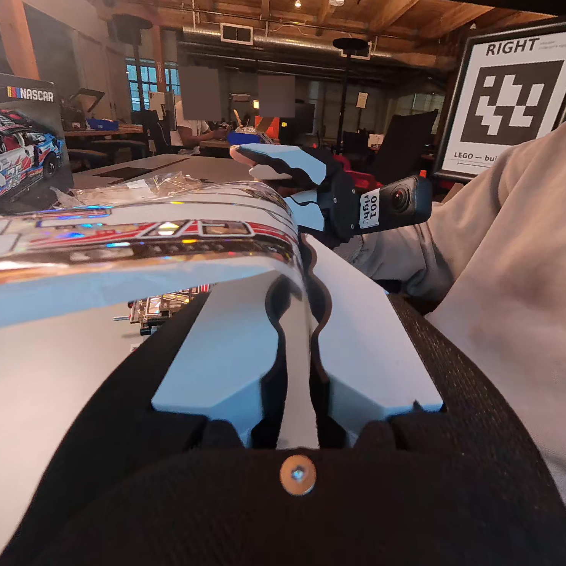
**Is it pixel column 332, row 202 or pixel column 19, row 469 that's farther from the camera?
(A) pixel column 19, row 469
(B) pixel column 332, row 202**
(B)

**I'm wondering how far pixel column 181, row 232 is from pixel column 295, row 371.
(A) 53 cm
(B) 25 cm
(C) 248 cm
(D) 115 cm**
(B)

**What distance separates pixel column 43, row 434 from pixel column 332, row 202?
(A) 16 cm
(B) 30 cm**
(B)

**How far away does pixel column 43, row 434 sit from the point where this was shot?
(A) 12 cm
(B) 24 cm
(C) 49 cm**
(B)

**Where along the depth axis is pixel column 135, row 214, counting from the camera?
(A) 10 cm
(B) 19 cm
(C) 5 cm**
(A)

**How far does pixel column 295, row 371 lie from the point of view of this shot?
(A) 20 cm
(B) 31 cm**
(B)

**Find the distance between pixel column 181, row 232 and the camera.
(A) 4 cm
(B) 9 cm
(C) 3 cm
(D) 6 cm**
(B)

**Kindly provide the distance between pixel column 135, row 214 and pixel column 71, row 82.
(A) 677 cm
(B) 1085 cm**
(A)

